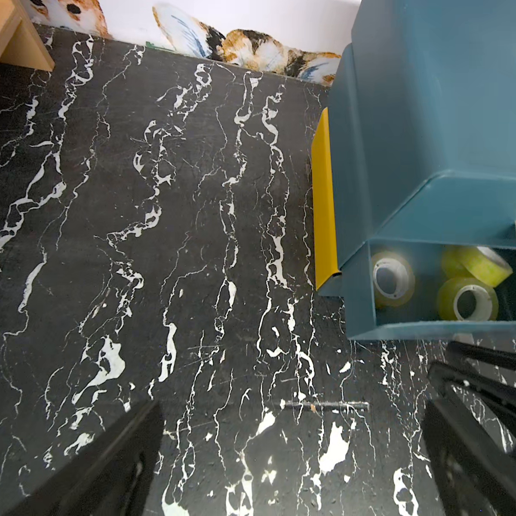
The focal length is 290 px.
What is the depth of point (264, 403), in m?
0.29
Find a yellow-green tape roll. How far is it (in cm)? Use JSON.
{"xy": [486, 310], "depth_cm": 28.7}
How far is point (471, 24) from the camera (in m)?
0.20
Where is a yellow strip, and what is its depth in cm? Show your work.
Location: (322, 169)
Endpoints: (321, 113), (327, 279)
Apparent size = √((327 - 321)² + (279 - 113)²) = 166 px
Physical size ≈ 19.7 cm
Depth = focal length · physical size / apparent size = 290 · 19.7 / 166 = 34.4 cm
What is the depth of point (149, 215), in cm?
33.7
